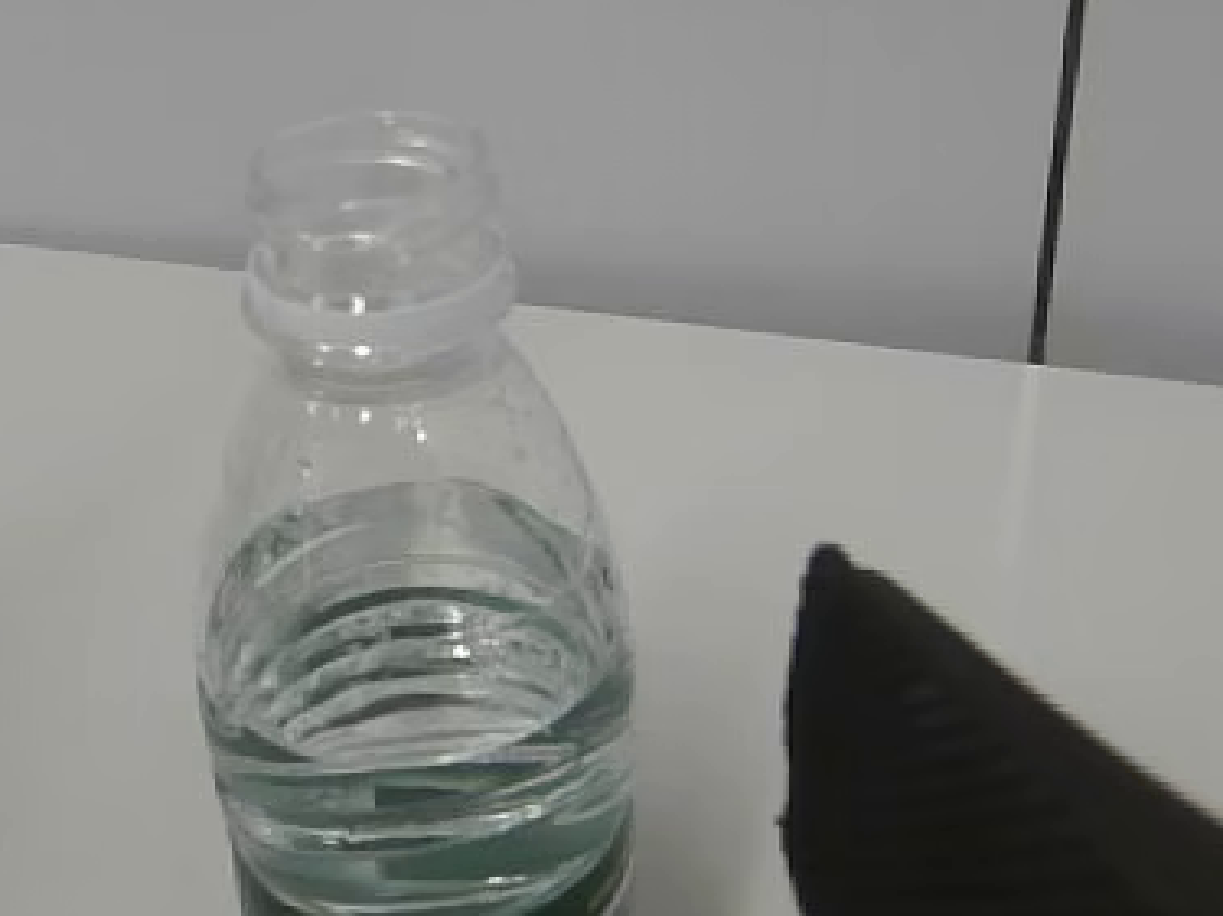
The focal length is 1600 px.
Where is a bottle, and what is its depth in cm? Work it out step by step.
Pixel: (415, 643)
Edges: (202, 645), (622, 633)
Apparent span = √((622 − 202)² + (645 − 633)²) = 420 px
Physical span ≈ 5.7 cm
Depth = focal length × physical span ÷ apparent span = 1600 × 5.7 ÷ 420 = 21.7 cm
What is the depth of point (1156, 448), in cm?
41.1
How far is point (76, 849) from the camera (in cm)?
32.7
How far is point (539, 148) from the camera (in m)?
0.50
